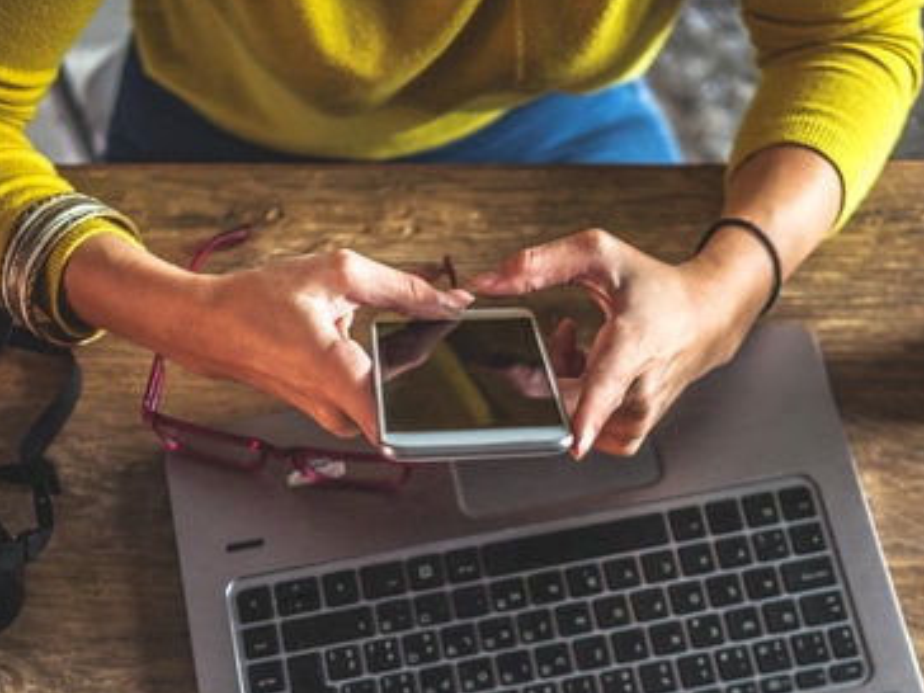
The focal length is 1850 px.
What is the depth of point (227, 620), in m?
0.937
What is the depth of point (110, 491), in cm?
98.1
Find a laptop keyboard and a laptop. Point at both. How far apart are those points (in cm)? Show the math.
Laptop keyboard: at (544, 638), depth ≈ 93.0 cm
Laptop: at (547, 684), depth ≈ 92.3 cm
Difference in the image plane ≈ 2.3 cm
Depth difference = 93.0 - 92.3 = 0.7 cm
Straight-line distance = sqrt(difference in the image plane^2 + depth difference^2) = sqrt(2.3^2 + 0.7^2) = 2.4 cm
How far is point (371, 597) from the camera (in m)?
0.936
